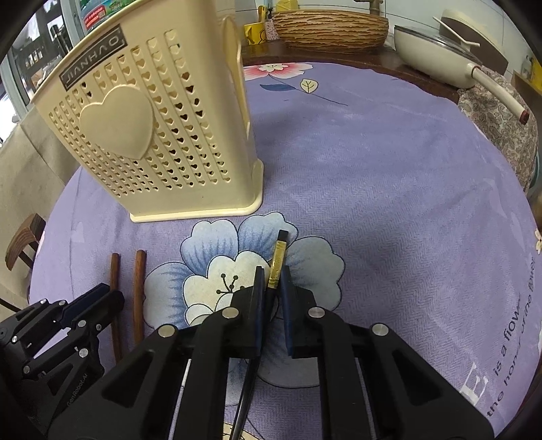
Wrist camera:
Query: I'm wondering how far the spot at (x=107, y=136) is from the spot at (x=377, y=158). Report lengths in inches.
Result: around 8.3 inches
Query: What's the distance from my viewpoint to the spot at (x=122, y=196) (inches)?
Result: around 5.6 inches
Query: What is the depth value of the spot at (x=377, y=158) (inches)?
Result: around 6.6 inches
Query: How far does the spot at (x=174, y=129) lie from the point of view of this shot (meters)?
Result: around 0.095 meters
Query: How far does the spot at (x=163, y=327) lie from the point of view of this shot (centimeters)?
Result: around 6.4 centimeters
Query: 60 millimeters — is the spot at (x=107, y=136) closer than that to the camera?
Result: no
